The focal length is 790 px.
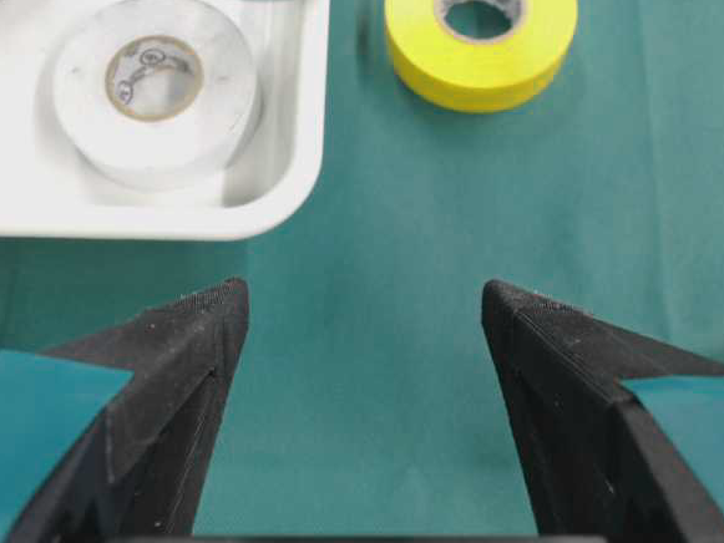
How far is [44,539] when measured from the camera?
0.213ft

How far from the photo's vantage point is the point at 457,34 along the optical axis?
0.28m

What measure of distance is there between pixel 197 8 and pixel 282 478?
16.7 centimetres

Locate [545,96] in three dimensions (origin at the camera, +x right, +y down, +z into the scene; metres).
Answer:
(0.066, -0.063, 0.288)

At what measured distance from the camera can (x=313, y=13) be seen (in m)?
0.26

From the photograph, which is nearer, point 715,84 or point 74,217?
point 74,217

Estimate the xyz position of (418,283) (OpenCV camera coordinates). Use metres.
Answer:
(0.019, 0.004, 0.264)

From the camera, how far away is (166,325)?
0.360 ft

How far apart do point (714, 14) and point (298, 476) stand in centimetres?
22.8

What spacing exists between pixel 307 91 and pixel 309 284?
0.06 metres

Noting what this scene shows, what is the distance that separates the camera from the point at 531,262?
0.27m

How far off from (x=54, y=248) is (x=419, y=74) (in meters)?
0.14

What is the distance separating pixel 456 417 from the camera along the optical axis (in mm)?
248

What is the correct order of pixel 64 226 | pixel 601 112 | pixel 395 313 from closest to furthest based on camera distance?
1. pixel 64 226
2. pixel 395 313
3. pixel 601 112

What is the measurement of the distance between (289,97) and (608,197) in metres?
0.11

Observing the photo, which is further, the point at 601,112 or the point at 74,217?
the point at 601,112

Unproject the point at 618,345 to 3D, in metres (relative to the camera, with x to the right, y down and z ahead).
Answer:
(0.033, 0.010, 0.103)

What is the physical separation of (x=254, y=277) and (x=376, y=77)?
0.09 metres

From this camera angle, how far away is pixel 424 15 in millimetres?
281

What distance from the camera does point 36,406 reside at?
0.08 metres

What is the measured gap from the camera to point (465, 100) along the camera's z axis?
0.28 metres

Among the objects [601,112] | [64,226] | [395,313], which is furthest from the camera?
[601,112]

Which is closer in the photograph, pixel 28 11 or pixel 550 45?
pixel 550 45
